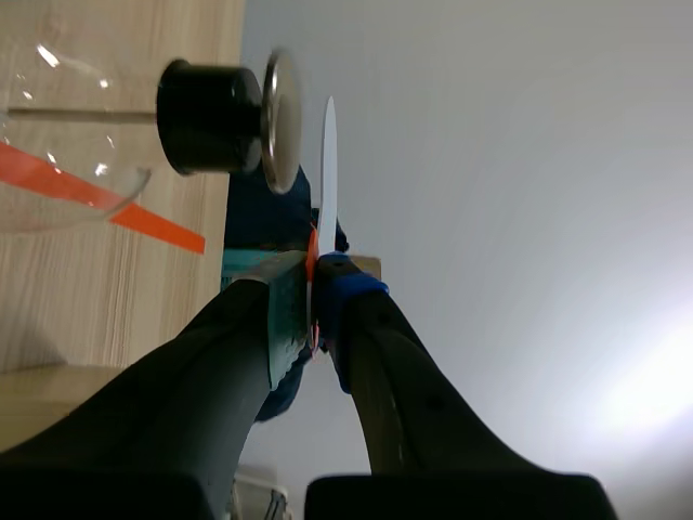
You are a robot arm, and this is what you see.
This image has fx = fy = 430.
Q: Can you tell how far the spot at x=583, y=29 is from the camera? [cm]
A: Its depth is about 86.7 cm.
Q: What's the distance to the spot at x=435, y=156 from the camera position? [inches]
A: About 40.1 in from the camera.
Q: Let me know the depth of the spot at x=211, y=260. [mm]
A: Roughly 494 mm.
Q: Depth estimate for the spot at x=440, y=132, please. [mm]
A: Its depth is about 988 mm.
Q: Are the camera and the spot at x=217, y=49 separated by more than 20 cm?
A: yes
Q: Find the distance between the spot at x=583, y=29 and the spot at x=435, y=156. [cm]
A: Around 39.1 cm.
